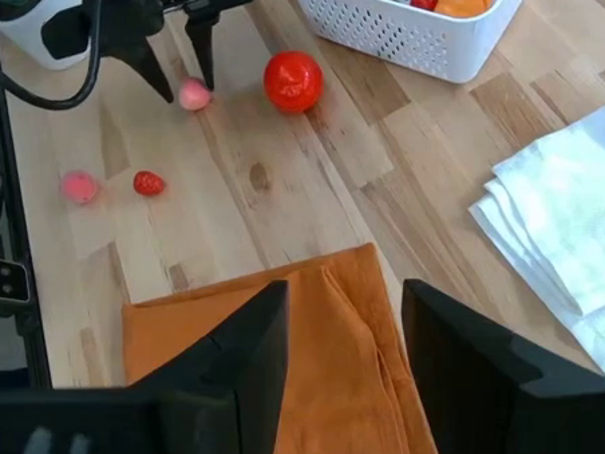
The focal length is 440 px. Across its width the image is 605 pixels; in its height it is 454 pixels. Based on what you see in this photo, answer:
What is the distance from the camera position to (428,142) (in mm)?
367

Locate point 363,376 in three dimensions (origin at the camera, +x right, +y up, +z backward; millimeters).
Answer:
(44, -107, -310)

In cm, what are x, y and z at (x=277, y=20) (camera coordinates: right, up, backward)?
(-2.6, 22.1, -46.3)

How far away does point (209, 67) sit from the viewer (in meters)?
0.42

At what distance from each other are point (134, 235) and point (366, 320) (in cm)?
23.9

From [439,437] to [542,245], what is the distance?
0.27m

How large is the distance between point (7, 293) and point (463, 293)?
397 millimetres

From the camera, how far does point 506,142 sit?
0.35m

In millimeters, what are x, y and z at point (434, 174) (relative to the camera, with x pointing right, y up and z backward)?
(109, 43, -357)

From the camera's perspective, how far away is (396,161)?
1.214ft

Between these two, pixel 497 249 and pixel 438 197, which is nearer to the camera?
pixel 497 249

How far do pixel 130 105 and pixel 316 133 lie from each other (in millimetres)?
224

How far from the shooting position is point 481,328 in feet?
0.25

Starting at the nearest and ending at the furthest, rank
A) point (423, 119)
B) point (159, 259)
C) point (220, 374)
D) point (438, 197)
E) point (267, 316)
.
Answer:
point (220, 374) < point (267, 316) < point (438, 197) < point (423, 119) < point (159, 259)

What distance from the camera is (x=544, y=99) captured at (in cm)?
35.1

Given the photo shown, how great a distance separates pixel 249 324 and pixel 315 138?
33.7 centimetres

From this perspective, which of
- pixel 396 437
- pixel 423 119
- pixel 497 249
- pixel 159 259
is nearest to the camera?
pixel 396 437

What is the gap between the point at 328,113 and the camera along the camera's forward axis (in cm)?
40.5

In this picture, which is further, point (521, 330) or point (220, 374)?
point (521, 330)

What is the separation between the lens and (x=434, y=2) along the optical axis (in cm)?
38.7

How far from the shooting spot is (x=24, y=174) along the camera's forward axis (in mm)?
493

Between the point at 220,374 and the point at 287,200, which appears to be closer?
the point at 220,374

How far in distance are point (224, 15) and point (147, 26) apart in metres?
0.15
